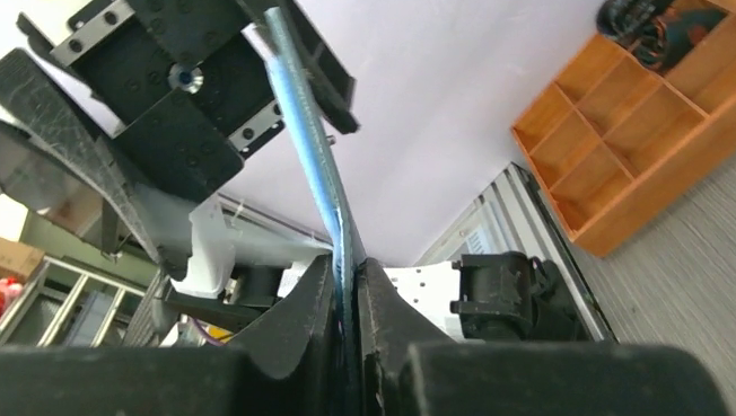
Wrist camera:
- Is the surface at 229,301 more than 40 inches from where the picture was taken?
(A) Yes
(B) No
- (B) No
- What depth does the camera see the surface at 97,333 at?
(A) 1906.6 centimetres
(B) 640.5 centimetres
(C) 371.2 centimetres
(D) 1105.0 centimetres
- (C) 371.2 centimetres
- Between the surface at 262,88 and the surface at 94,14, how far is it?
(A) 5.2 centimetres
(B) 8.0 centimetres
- (B) 8.0 centimetres
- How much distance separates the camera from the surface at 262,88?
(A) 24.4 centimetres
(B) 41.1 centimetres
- (A) 24.4 centimetres
